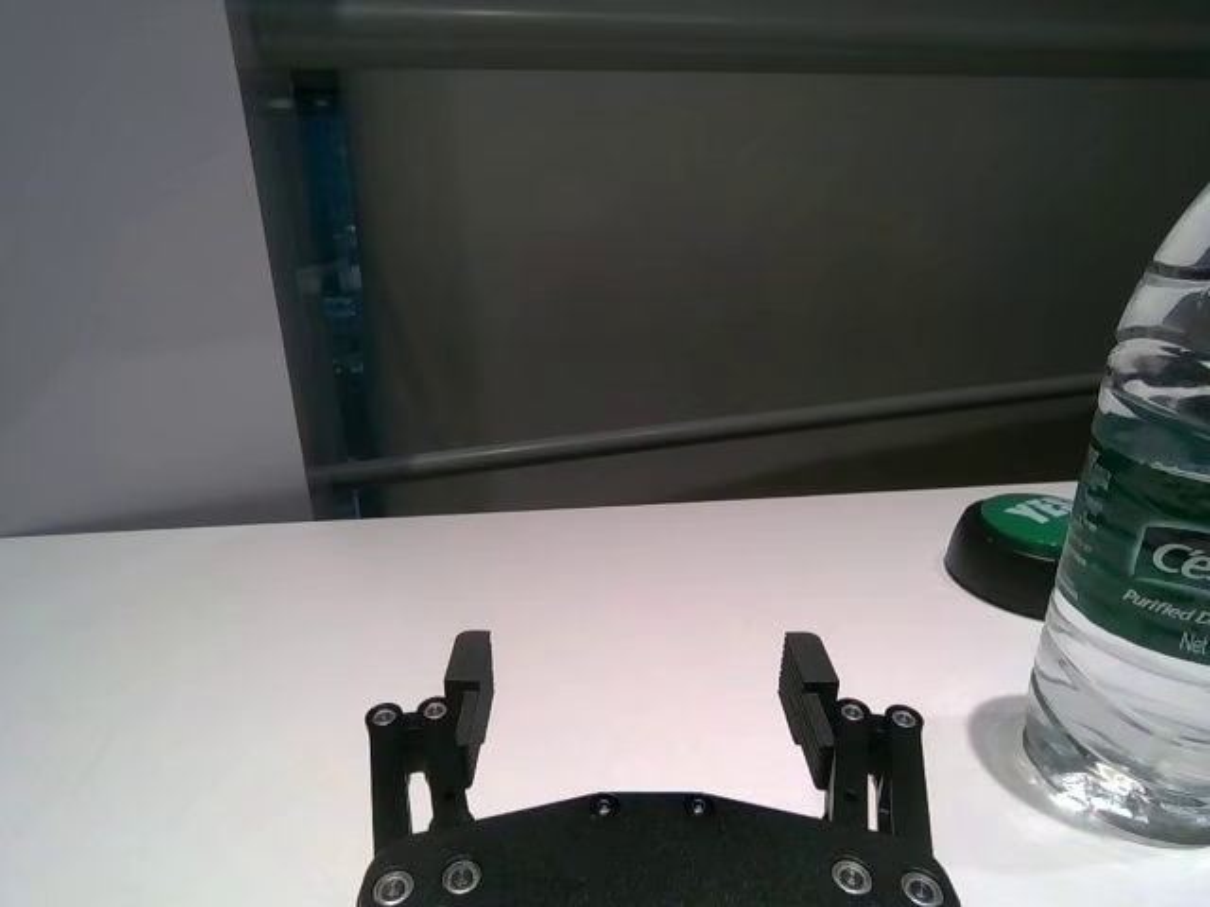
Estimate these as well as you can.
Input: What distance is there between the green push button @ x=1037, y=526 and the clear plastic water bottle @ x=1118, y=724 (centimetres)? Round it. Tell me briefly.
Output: Roughly 15 cm.
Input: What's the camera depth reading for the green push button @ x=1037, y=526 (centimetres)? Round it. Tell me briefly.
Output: 36 cm or so.
